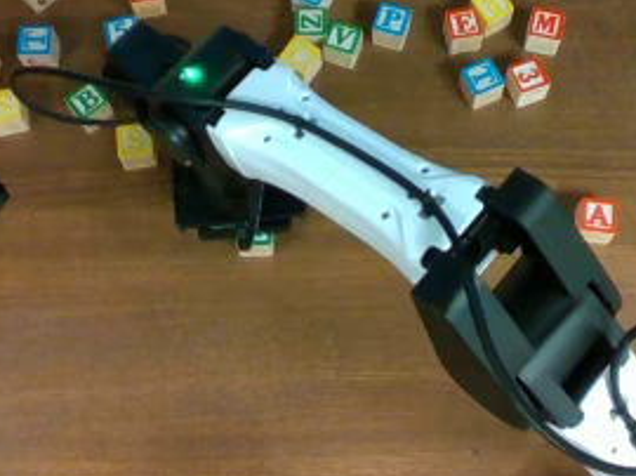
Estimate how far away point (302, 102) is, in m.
0.633
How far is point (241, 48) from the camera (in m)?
0.667
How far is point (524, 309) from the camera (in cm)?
58.3
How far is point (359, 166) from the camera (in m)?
0.594
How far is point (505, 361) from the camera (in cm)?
55.5
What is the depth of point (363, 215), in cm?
58.3
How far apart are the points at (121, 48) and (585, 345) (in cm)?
36.9
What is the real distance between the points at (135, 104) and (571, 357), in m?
0.354
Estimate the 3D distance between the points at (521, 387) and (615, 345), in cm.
6.7
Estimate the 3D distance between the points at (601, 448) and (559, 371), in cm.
6.3
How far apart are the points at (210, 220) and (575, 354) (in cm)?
33.1
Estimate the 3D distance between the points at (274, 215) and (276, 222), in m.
0.021
